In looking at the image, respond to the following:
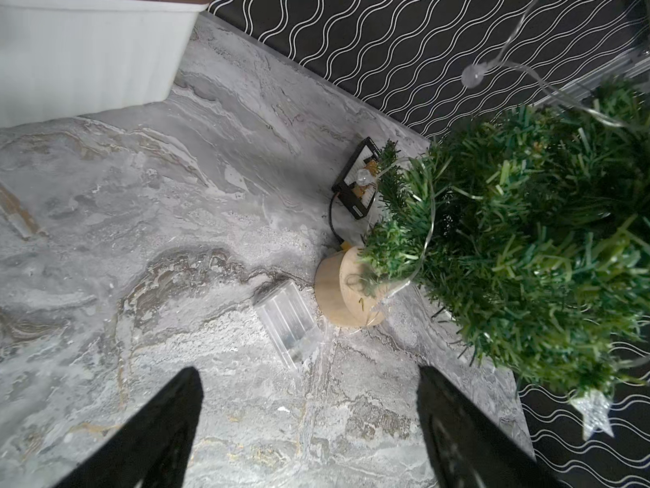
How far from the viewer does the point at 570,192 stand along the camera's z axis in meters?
0.174

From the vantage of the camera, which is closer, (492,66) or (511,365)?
(511,365)

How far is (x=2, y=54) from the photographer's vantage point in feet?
0.476

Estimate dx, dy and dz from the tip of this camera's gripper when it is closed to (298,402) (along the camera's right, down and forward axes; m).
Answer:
(-0.025, 0.115, 0.206)

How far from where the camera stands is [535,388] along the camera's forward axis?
2.143ft

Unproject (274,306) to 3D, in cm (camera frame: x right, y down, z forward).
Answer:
(-5.5, 6.2, 29.5)

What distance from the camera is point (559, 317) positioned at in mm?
166

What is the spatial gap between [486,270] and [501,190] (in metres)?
0.049

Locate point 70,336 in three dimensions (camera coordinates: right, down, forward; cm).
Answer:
(-19.4, 6.6, 20.0)

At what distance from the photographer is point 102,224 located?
229mm

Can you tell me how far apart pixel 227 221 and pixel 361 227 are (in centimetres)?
22.0

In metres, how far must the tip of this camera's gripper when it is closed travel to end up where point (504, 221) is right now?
0.158

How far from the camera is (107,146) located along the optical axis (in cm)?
24.5

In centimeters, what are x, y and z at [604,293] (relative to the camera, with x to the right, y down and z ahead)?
(15.4, 2.5, 16.0)

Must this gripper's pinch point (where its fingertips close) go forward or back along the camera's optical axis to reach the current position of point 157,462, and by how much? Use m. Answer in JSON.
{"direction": "back", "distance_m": 0.022}

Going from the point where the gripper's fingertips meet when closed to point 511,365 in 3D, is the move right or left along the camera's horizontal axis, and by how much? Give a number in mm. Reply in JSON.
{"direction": "right", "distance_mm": 127}

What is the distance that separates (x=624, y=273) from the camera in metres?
0.152

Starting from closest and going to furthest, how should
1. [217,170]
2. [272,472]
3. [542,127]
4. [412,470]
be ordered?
1. [542,127]
2. [272,472]
3. [217,170]
4. [412,470]

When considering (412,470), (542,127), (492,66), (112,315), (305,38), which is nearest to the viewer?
(542,127)

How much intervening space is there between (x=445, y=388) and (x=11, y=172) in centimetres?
31.8

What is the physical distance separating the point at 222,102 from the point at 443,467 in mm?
381

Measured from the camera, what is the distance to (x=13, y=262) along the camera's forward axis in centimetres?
18.9

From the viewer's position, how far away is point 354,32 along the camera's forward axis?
1.475 ft

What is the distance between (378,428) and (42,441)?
0.332 metres

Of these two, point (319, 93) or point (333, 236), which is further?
point (319, 93)

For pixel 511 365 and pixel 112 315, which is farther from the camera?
pixel 112 315

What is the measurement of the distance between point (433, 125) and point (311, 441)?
0.679 metres
